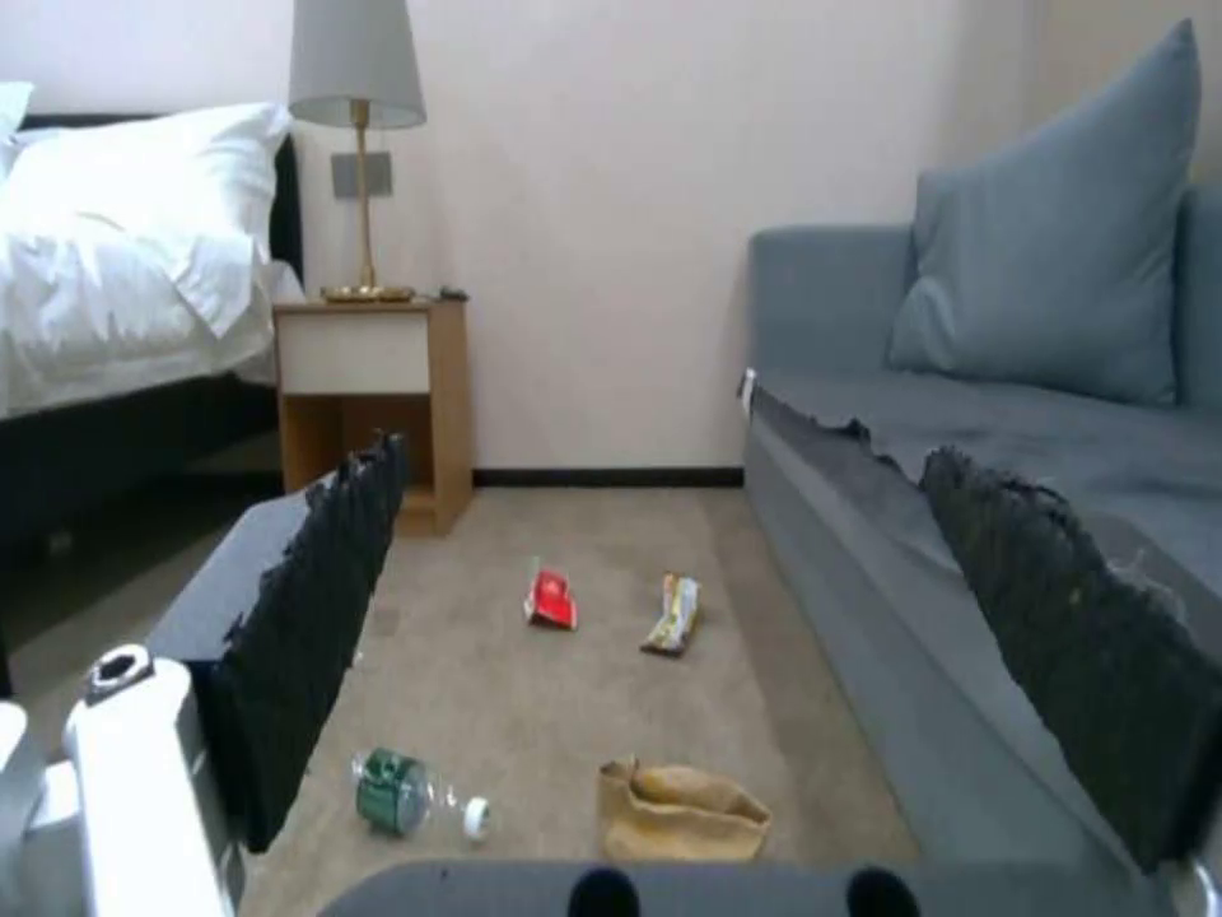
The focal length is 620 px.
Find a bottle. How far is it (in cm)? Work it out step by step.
Pixel: (401, 791)
Edge pixels: (353, 779), (488, 824)
Apparent size = √((488 - 353)² + (824 - 779)²) = 142 px
Real size ≈ 16.2 cm
Distance = focal length · real size / apparent size = 620 · 16.2 / 142 = 70.7 cm
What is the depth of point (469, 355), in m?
1.903
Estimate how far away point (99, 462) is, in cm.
111.0
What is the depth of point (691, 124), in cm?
179.4
